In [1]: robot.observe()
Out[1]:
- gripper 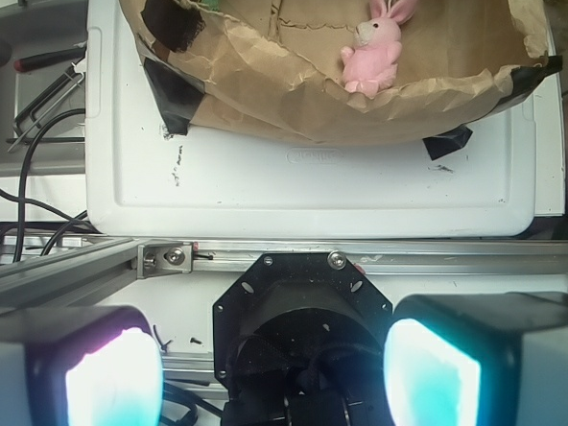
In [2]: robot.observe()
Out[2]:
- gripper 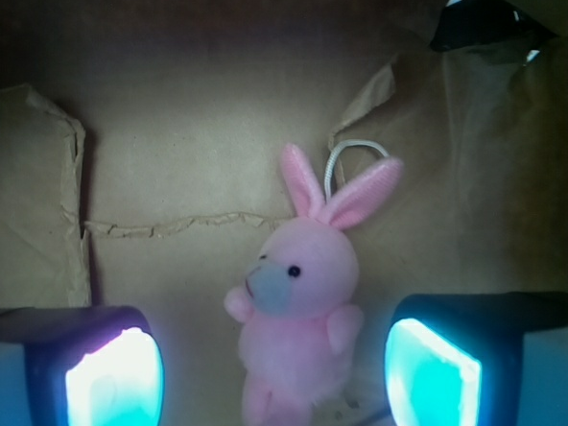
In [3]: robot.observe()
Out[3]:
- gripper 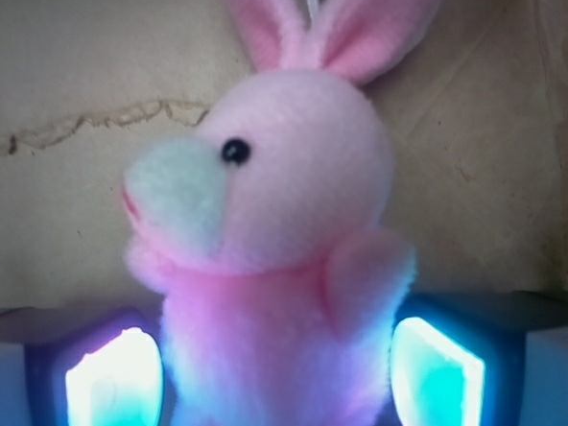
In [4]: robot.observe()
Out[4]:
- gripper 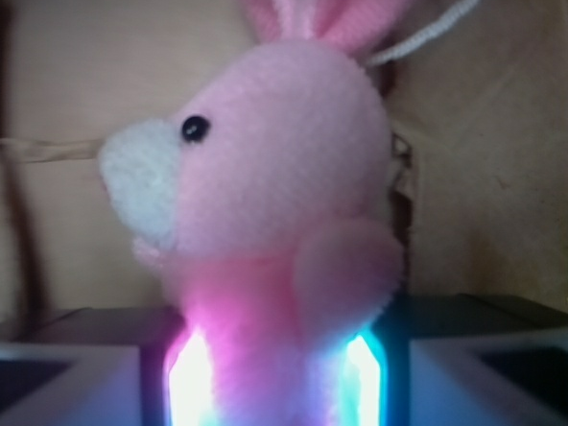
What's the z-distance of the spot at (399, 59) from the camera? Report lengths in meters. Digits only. 0.080
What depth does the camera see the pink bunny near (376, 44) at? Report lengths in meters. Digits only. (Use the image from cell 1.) 0.255
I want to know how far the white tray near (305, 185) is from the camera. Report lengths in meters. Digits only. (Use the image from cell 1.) 0.278
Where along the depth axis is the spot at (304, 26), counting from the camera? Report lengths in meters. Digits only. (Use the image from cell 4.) 0.066
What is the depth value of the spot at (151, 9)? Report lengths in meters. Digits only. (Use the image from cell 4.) 0.075
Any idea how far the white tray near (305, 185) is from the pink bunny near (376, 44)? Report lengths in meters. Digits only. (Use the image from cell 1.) 0.128
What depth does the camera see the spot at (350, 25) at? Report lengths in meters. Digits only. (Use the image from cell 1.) 0.285
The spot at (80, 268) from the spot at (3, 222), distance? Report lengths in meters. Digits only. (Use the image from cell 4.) 0.023
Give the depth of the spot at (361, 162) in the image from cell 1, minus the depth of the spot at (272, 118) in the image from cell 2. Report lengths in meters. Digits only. 0.152
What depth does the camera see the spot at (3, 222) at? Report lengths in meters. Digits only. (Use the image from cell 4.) 0.075
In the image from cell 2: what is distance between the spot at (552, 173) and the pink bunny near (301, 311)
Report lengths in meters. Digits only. 0.100
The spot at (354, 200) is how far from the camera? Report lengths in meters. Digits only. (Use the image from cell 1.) 0.279
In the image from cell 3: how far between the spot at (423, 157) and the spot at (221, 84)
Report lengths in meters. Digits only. 0.054
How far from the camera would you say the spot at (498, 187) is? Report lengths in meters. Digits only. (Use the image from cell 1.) 0.287
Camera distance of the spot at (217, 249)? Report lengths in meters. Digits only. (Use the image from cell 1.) 0.270
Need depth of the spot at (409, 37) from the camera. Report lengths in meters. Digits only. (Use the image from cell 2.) 0.125
